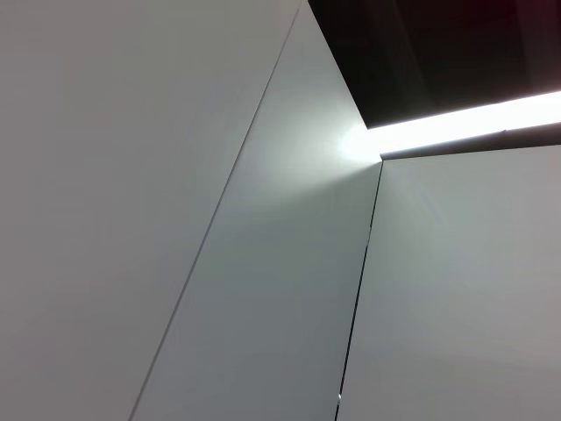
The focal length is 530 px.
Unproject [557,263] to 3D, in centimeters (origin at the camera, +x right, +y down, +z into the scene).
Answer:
(43.9, 7.9, 83.6)

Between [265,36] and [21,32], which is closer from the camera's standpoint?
[21,32]

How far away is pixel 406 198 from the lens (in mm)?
1085

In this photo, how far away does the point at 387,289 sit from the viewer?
95.9cm

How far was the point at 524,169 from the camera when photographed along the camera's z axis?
0.99m

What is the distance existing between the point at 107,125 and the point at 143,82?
2.71 inches

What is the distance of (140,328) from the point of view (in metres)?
0.49

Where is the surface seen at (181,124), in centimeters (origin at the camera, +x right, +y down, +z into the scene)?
(-9.8, -9.4, 56.4)

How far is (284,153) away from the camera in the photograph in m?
0.77

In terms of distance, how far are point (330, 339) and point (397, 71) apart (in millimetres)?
1951

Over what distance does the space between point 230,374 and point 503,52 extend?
1.99 m

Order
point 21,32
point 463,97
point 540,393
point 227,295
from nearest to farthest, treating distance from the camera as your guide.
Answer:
point 21,32 < point 227,295 < point 540,393 < point 463,97

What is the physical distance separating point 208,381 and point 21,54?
0.36 metres

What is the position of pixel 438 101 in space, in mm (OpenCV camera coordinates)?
(793, -540, 2601)

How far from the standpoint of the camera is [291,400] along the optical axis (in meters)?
0.72

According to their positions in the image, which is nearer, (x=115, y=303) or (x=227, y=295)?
(x=115, y=303)

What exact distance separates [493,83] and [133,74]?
2.16 metres

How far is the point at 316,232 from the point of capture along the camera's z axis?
0.84 metres

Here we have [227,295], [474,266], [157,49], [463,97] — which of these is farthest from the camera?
[463,97]

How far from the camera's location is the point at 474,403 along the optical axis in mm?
759

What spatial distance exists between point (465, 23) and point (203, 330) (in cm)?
193.8

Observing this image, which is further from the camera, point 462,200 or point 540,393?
point 462,200

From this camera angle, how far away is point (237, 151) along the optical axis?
2.149 feet
